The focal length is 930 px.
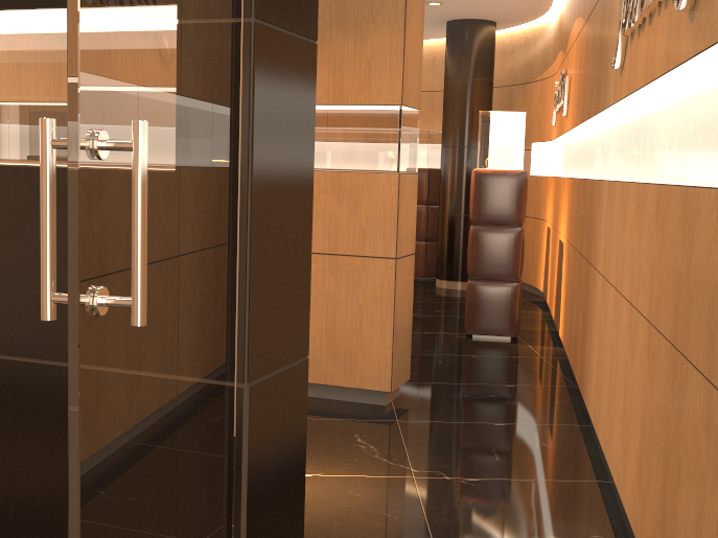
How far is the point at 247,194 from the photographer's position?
87.3 inches

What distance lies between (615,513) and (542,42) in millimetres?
8134

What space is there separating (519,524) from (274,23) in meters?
2.51

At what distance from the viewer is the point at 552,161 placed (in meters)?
10.4

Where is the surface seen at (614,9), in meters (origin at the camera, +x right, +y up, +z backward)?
(1.40, 1.43, -5.13)

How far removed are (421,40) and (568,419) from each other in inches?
98.8

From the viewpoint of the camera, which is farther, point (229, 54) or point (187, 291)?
point (229, 54)

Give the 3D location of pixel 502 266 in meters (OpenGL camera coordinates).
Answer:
(1.25, 0.02, -8.12)

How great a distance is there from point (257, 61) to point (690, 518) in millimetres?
1736

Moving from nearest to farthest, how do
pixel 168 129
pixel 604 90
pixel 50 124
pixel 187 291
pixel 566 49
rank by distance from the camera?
pixel 50 124 < pixel 168 129 < pixel 187 291 < pixel 604 90 < pixel 566 49

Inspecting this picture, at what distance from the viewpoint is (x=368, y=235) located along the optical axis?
567cm

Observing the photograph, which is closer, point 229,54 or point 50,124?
point 50,124

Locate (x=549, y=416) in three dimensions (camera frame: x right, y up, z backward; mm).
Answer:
(1164, -902, -5683)

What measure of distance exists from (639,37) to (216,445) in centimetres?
291

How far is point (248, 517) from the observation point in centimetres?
232

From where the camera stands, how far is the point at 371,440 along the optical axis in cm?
505

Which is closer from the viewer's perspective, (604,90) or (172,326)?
(172,326)

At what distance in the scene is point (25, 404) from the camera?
2.49m

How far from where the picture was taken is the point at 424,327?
8742 mm

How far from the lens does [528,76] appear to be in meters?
11.6

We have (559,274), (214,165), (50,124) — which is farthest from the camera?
(559,274)

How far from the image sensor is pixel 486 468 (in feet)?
15.2

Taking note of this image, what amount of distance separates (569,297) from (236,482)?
5237mm
